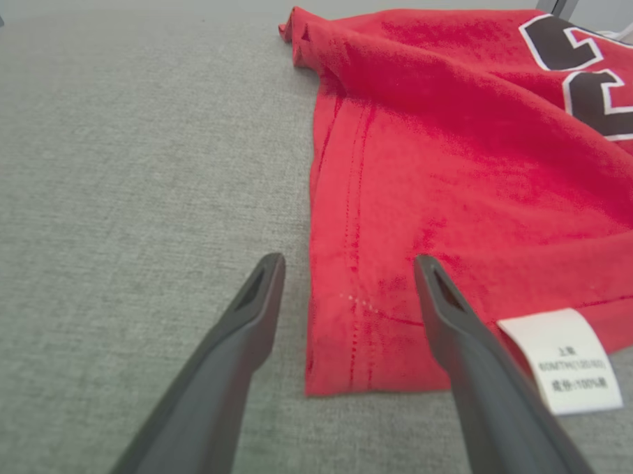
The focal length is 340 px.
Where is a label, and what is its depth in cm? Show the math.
Position in the image: (555, 337)
Edge pixels: (538, 314), (595, 410)
Apparent size = sqrt((595 - 538)^2 + (410 - 314)^2) = 112 px
Physical size: about 3.2 cm
Distance from the camera = focal length * physical size / apparent size = 340 * 3.2 / 112 = 9.7 cm
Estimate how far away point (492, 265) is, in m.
0.126
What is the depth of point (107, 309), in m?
0.107
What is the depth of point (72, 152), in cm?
15.1
